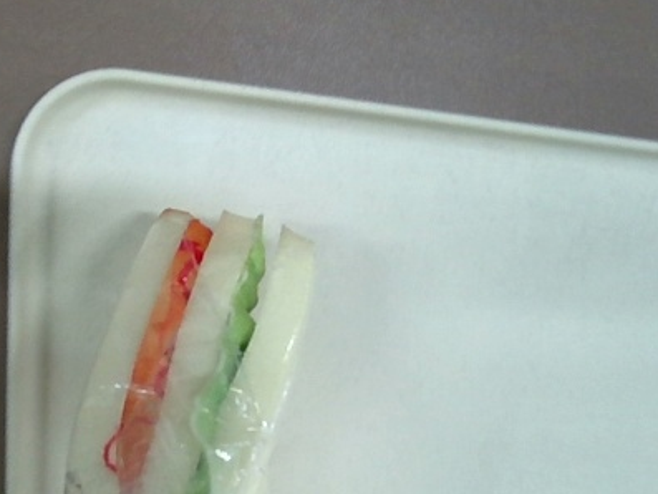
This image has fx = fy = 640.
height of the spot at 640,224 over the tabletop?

It's 0.0 inches up.

